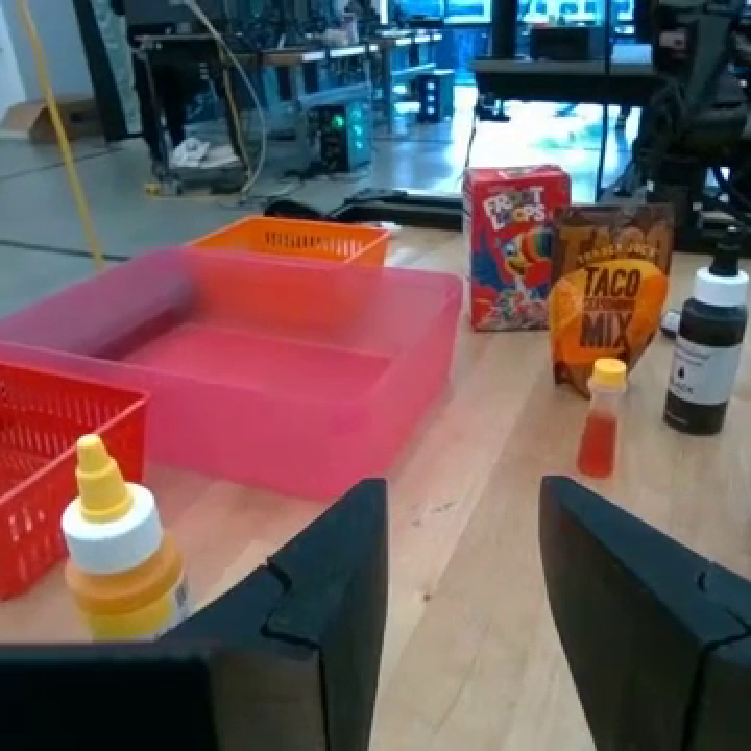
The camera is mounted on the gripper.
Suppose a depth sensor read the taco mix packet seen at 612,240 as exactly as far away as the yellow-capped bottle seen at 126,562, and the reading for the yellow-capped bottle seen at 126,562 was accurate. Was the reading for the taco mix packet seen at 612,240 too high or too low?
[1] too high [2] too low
2
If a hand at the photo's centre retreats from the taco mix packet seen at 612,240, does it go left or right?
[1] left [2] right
1
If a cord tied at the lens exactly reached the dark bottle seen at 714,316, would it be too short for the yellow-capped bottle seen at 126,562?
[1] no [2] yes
1
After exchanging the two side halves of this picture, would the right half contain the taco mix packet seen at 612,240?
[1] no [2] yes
1
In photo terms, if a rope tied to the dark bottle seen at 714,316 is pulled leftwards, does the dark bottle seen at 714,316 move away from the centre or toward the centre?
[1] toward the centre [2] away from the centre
1
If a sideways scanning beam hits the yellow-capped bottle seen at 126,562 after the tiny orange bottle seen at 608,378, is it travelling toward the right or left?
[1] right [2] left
2
